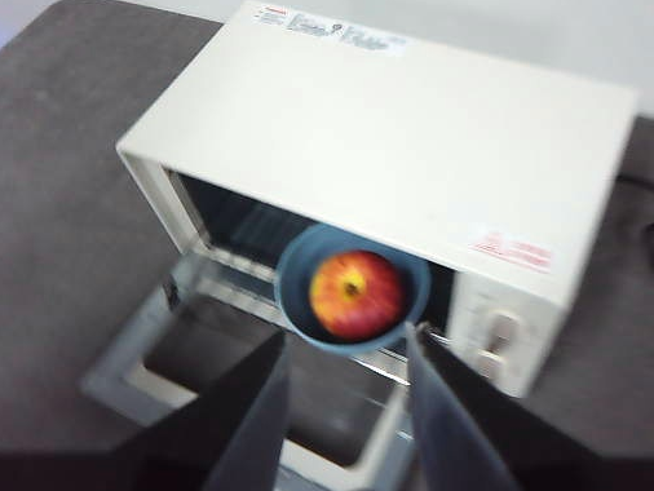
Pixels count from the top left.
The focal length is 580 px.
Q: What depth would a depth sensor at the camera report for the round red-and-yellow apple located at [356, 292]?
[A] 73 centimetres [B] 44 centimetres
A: [B] 44 centimetres
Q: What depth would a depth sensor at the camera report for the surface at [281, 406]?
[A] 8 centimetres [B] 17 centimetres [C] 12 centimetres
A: [C] 12 centimetres
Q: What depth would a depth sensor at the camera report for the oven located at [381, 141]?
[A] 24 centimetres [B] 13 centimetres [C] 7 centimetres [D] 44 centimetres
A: [D] 44 centimetres
